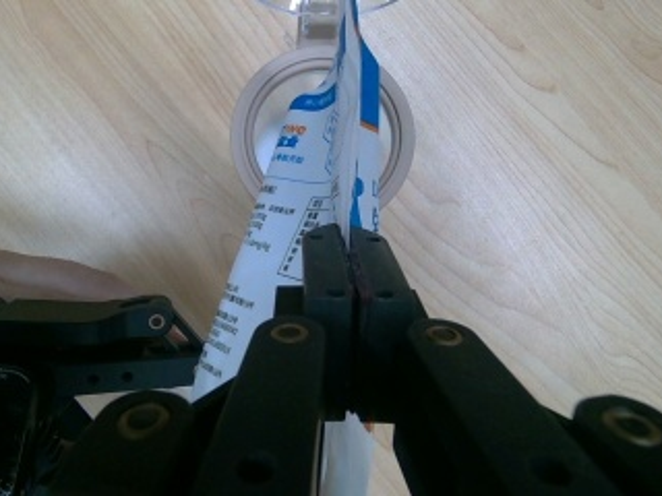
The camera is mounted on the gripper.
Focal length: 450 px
> depth of point (92, 453)
[mm] No need to be exact. Number only.
48
> Between point (487, 389) and point (245, 271), which is at greater depth?
point (245, 271)
> Does point (309, 277) or point (437, 162) sit farther from the camera?
point (437, 162)
> quick q: point (563, 296) under 380 millimetres from the cam? Return a boolean.
true
> If I'm looking through this camera, how far away is point (317, 135) (mm)? No need to be exact. Number only.
159
